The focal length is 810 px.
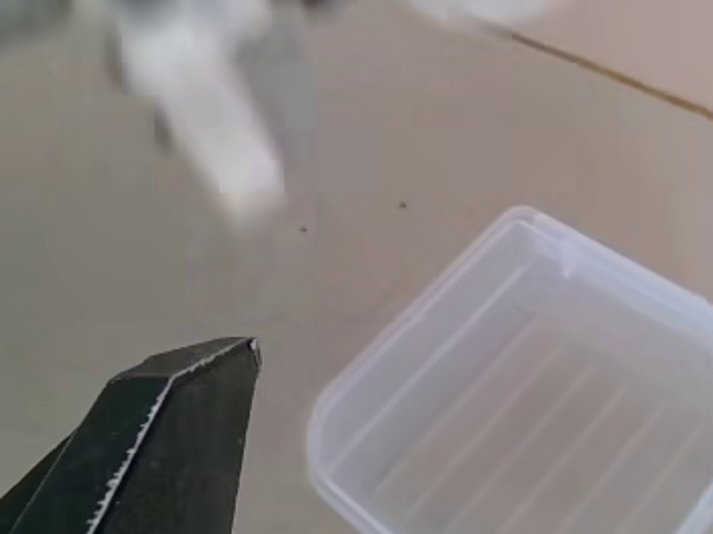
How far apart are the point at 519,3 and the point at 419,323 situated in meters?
0.124

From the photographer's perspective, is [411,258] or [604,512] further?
[411,258]

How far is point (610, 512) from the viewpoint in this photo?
0.226 m

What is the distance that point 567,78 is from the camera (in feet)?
1.129

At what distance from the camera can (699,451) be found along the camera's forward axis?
0.230 metres

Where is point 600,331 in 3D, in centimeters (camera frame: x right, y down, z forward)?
(8.1, 2.2, 26.1)

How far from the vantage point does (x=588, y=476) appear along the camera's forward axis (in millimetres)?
235

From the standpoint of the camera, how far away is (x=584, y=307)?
268 millimetres

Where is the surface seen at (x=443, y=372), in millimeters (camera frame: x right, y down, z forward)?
(30, 35, 268)

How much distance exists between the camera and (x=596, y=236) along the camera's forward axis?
0.944ft

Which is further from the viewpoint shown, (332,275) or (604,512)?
(332,275)

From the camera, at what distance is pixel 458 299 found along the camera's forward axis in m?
0.272

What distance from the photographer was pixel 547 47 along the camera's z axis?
0.360 m

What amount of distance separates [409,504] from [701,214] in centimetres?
14.8

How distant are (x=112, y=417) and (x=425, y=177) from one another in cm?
26.3

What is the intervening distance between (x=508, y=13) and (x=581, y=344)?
122 mm

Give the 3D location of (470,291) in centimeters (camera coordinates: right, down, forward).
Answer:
(3.9, 0.8, 27.3)

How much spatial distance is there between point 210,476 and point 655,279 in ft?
0.706

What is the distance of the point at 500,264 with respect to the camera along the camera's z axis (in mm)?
271

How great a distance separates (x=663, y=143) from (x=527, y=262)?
8.8 centimetres
